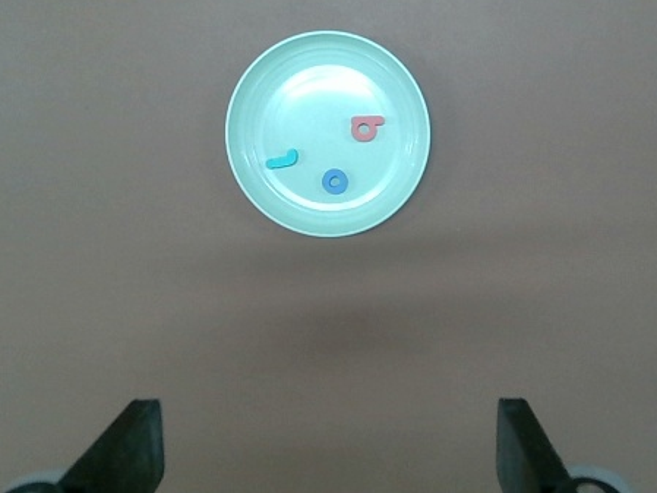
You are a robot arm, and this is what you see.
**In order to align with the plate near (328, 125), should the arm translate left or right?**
left

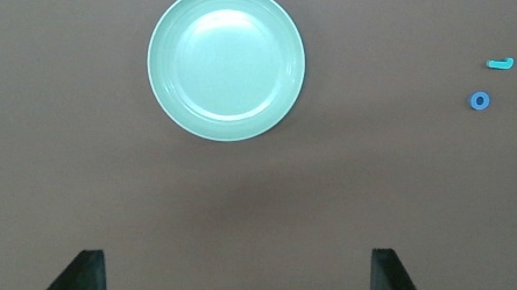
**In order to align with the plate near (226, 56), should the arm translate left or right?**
left

